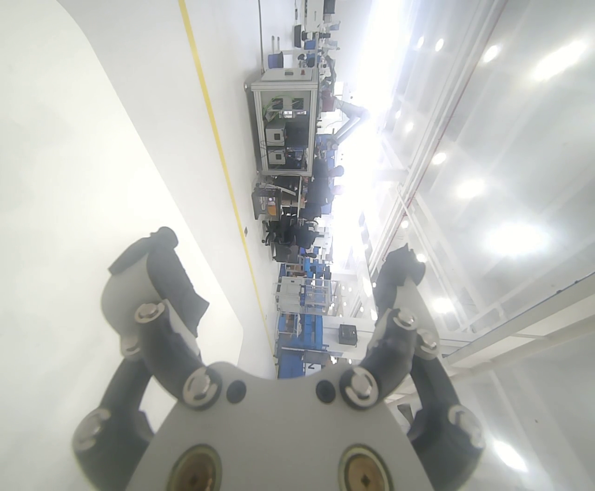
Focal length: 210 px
What's the length of the vector from the surface at (x=94, y=29) to the metal-framed cabinet at (x=283, y=126)?
My estimate is 225 centimetres.
Is the camera closer to the metal-framed cabinet at (x=283, y=126) than to the surface at (x=94, y=29)? True or false?
false
What is the distance between the camera and the surface at (x=473, y=238)?
It's roughly 405 centimetres from the lens.
What's the distance to the surface at (x=407, y=339) from the camera position?
That's 8 centimetres.
From this vantage point, how far off is the surface at (x=222, y=426)?
Roughly 6 centimetres from the viewpoint.
Which one is more distant from the lens: the surface at (x=527, y=121) or the surface at (x=357, y=309)?
The surface at (x=357, y=309), by depth.
